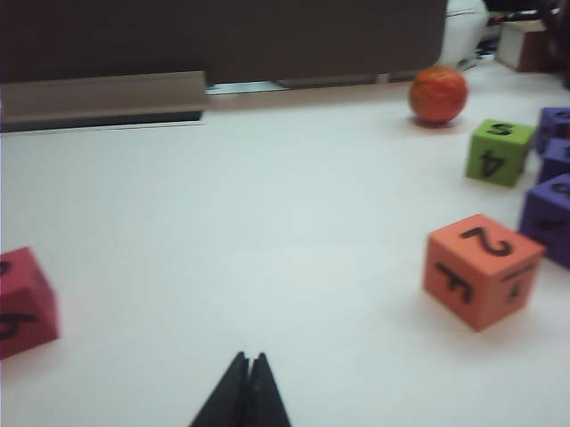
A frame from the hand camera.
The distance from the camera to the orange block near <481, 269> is 24 centimetres.
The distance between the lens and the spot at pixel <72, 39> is 69 centimetres.
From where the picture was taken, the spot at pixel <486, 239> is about 27 centimetres away.
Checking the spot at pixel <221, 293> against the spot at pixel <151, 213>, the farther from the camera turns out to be the spot at pixel <151, 213>.
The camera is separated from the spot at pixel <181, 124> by 63 centimetres.
